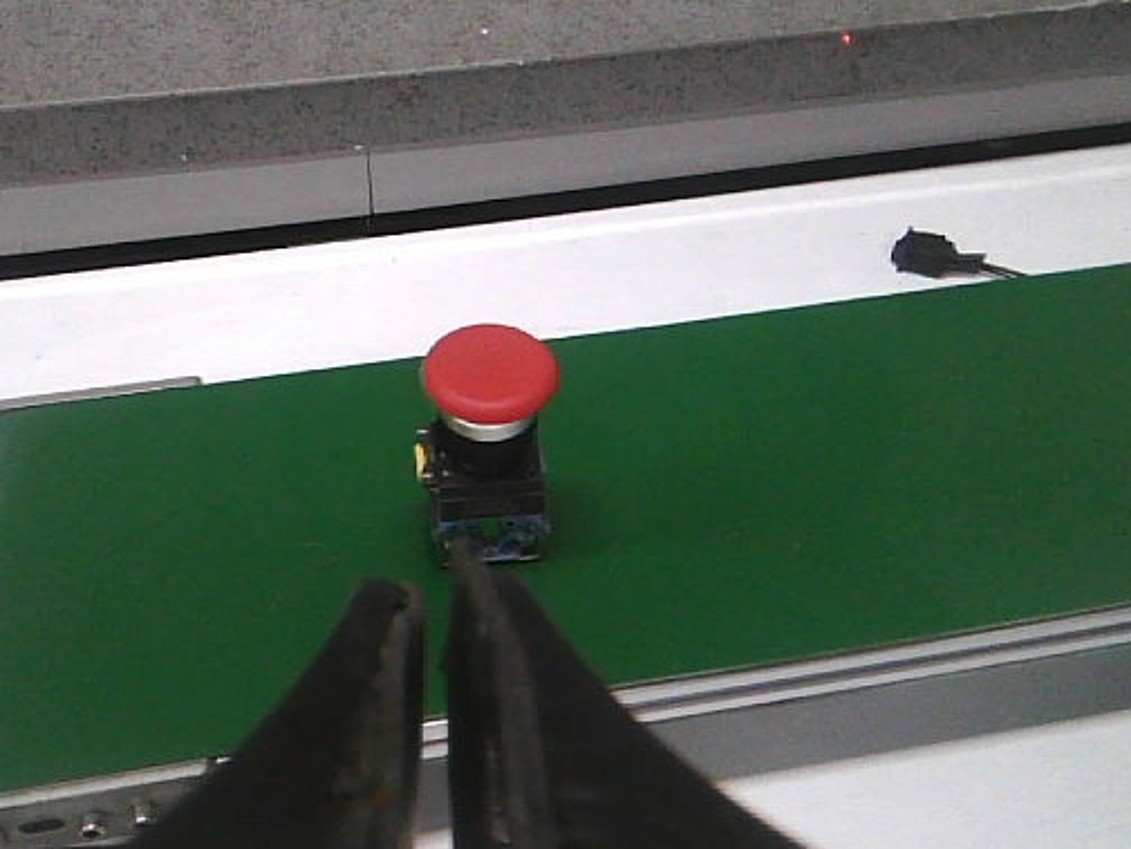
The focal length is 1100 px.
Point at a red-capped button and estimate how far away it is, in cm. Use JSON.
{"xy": [491, 372], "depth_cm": 31.5}
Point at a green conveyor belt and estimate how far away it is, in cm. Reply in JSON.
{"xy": [861, 473], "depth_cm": 37.4}
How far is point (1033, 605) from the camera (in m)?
0.338
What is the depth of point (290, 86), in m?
0.511
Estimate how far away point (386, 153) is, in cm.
55.5
